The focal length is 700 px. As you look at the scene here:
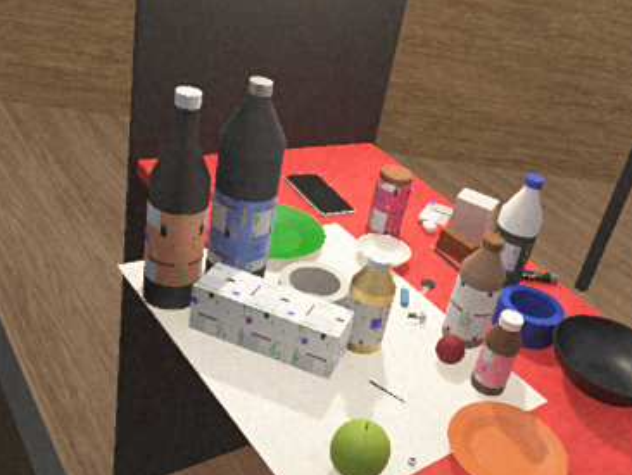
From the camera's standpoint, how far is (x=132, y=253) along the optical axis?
1459 mm

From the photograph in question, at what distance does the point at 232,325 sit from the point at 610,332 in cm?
57.8

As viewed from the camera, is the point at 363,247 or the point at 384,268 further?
the point at 363,247

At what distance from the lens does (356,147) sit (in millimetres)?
1604

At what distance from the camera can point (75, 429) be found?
197.1 centimetres

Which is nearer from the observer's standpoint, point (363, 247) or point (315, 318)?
point (315, 318)

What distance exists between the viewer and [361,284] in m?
0.924

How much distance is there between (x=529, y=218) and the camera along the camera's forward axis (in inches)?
41.71

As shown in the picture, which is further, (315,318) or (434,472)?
(315,318)

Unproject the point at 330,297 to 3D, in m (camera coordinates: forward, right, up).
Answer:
(0.987, 0.021, -0.085)

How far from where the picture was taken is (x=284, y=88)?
1.440 meters

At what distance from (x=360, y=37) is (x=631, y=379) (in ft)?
2.880

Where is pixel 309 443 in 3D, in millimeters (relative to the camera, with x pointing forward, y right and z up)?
(815, -6, -237)

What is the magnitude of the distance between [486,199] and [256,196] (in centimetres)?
51.0

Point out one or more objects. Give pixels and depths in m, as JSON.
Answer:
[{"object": "bottle", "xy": [475, 292], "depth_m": 0.967}, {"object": "block", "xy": [474, 215], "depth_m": 1.262}]

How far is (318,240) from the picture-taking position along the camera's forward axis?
3.871 feet

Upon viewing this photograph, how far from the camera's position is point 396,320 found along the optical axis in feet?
3.438

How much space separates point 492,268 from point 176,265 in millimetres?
428
